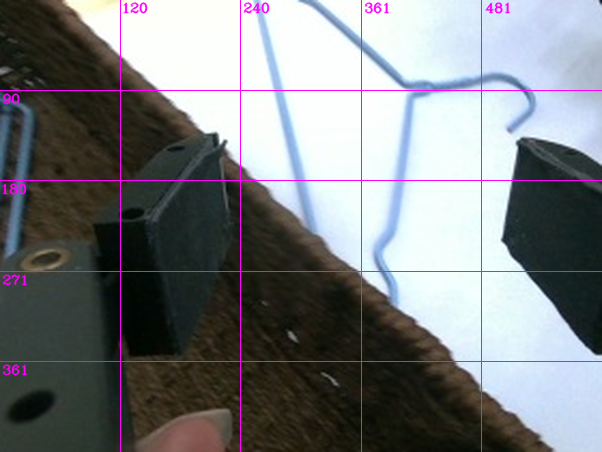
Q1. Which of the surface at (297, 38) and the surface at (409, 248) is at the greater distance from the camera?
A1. the surface at (297, 38)

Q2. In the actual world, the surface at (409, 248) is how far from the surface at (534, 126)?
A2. 15.4 cm

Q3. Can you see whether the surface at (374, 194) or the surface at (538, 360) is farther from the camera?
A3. the surface at (374, 194)

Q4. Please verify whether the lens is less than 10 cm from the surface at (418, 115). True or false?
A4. false

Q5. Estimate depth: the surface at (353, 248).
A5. 28.2 cm

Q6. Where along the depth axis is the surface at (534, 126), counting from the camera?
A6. 33.8 cm

